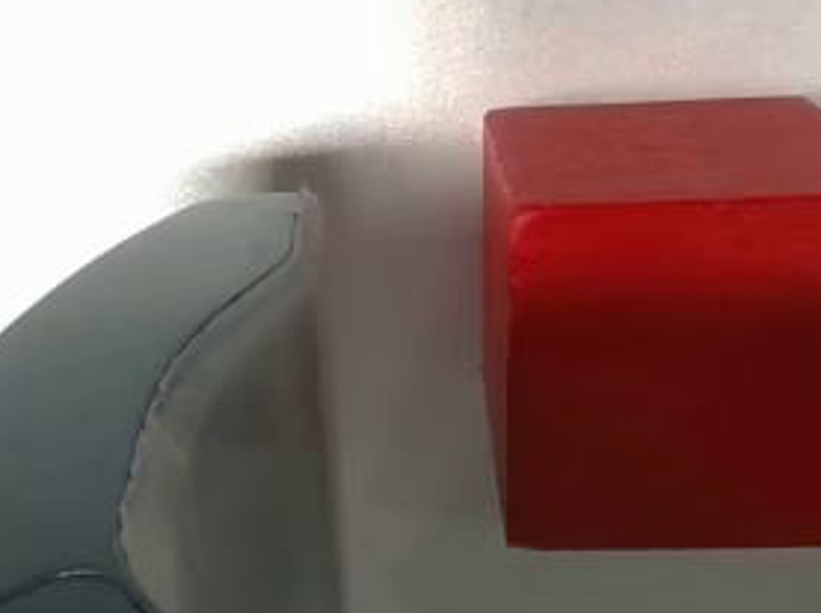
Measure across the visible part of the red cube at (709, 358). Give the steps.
Real span ≈ 5.3 cm
Edges: (709, 102), (709, 546)
Apparent span = 546 - 102 = 444 px
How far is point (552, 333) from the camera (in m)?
0.117
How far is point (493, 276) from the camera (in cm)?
13.6
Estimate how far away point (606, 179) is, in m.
0.119
